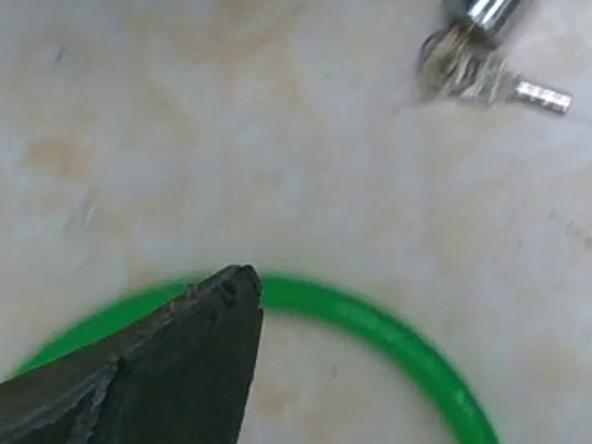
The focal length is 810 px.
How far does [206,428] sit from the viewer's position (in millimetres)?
127

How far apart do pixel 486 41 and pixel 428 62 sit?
25mm

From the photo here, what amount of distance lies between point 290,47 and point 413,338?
110 millimetres

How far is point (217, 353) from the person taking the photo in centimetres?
13.1

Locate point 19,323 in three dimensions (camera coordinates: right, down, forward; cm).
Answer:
(-9.0, 3.4, 30.1)

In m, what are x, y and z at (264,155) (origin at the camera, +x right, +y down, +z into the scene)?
(-0.010, -0.023, 0.287)

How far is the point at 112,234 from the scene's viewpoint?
29.7 cm

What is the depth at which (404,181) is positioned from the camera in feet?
0.905

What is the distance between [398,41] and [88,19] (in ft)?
0.361

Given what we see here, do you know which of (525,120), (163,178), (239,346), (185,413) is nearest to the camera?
(185,413)

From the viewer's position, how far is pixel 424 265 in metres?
0.272

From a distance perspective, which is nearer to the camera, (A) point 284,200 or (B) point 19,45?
(A) point 284,200

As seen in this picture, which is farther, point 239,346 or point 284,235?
point 284,235

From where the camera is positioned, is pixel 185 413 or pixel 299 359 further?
pixel 299 359

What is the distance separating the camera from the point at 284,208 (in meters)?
0.284

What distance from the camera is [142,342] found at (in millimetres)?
113

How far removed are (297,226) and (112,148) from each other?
0.070 m

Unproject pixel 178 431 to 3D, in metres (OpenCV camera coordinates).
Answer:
(-0.015, 0.028, 0.117)

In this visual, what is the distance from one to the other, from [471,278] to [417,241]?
0.073 feet

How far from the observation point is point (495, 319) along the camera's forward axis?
0.870 ft

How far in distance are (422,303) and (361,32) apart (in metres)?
0.097

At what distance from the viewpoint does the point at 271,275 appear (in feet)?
0.919

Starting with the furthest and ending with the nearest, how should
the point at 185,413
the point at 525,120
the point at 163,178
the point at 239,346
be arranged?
the point at 163,178 > the point at 525,120 > the point at 239,346 > the point at 185,413
